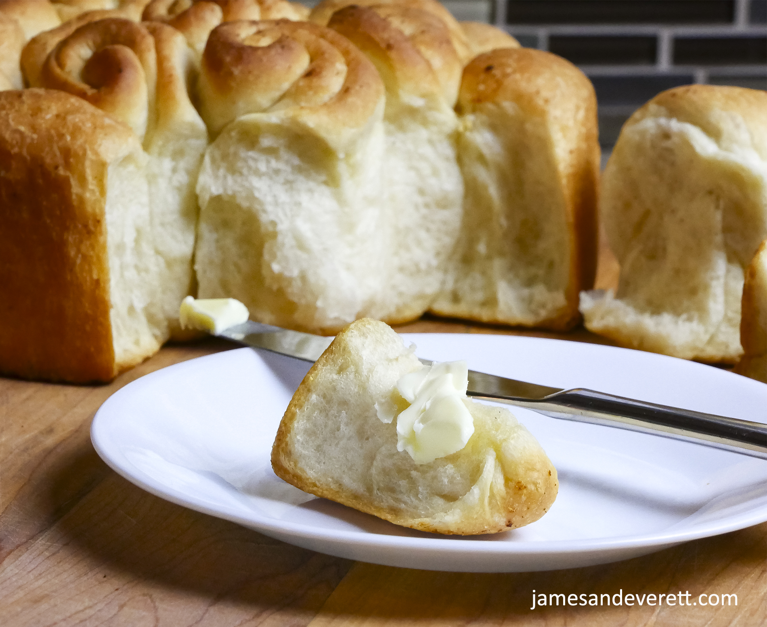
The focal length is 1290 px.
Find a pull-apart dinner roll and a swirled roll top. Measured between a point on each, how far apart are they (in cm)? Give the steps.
Pull-apart dinner roll: at (413, 147), depth ~ 43.1 cm
Swirled roll top: at (288, 76), depth ~ 39.2 cm
Difference in the image plane ~ 4.2 cm
Depth difference = 43.1 - 39.2 = 3.9 cm
Straight-line distance = sqrt(difference in the image plane**2 + depth difference**2) = sqrt(4.2**2 + 3.9**2) = 5.7 cm
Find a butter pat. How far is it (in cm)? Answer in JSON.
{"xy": [434, 412], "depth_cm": 27.7}
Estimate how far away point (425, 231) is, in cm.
44.1
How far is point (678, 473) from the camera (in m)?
0.31
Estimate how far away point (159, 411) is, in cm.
31.2
